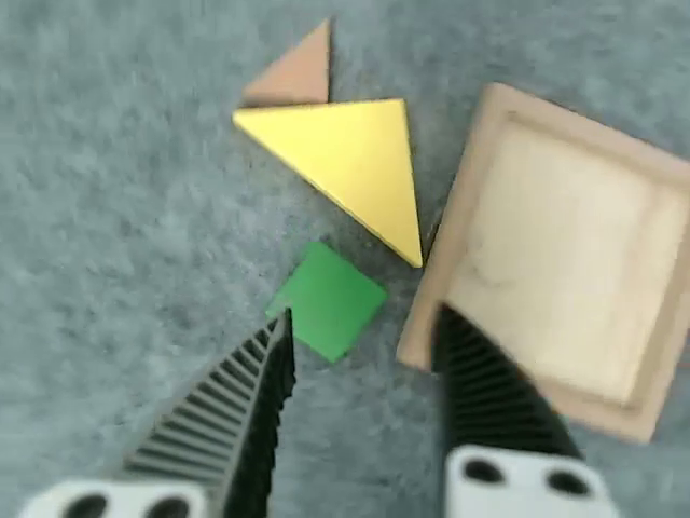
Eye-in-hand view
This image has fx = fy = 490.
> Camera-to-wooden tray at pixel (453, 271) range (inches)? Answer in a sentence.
The camera is 7.3 inches from the wooden tray at pixel (453, 271).
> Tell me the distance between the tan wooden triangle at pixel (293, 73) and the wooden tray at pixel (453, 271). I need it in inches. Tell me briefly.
It's about 3.9 inches.
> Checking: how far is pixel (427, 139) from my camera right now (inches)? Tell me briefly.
Approximately 7.6 inches.
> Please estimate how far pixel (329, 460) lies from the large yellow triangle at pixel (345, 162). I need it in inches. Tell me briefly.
Approximately 4.6 inches.
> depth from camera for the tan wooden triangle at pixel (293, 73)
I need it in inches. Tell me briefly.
I'd estimate 7.4 inches.
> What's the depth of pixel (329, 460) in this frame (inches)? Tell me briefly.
It's roughly 7.6 inches from the lens.
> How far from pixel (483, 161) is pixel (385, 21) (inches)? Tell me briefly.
It comes to 2.7 inches.
